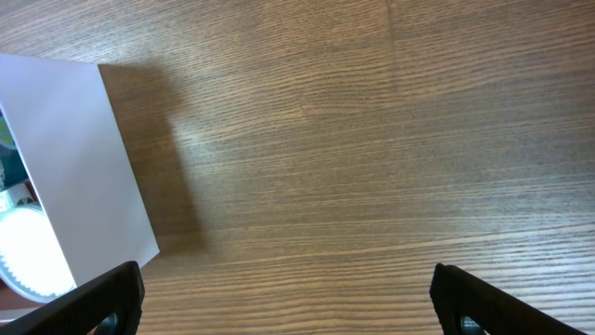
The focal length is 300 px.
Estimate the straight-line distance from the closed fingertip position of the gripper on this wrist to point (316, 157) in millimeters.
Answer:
167

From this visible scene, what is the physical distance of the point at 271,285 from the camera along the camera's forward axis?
0.29 meters

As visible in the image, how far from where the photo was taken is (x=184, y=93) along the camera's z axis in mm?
262

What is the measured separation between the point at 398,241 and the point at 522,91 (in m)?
0.15

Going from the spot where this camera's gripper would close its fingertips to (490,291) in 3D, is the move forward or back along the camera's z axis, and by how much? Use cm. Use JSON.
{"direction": "back", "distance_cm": 2.3}

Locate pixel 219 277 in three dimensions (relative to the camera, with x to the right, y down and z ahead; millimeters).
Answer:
(-75, 111, 301)

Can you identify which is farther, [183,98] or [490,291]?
[183,98]

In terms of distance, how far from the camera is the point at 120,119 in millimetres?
279

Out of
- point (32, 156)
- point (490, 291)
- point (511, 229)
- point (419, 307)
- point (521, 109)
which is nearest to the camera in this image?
point (490, 291)

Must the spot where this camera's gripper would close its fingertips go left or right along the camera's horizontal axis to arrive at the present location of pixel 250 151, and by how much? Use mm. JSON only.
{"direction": "left", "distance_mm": 38}

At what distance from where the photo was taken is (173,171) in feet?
0.92

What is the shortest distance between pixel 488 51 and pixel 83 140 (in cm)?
31.7

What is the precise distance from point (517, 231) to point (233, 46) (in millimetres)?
275

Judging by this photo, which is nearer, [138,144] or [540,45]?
[540,45]

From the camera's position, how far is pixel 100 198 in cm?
24.6

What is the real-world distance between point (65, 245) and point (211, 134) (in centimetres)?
13.4

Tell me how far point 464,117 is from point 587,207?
0.12 m

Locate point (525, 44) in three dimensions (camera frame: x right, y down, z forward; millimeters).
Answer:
(163, -86, 211)

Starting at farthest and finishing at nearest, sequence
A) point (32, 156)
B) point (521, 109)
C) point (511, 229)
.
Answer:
1. point (511, 229)
2. point (521, 109)
3. point (32, 156)

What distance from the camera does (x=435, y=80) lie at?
0.741ft

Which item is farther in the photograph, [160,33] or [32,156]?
[160,33]

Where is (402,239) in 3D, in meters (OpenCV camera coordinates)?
(0.093, 0.063, 0.260)

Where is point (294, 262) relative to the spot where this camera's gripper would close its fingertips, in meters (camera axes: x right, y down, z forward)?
(0.000, 0.055, 0.188)

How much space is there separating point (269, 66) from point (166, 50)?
0.09 metres

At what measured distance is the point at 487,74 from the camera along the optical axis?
21.9 centimetres

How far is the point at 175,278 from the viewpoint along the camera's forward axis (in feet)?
1.02

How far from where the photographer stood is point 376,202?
256 mm
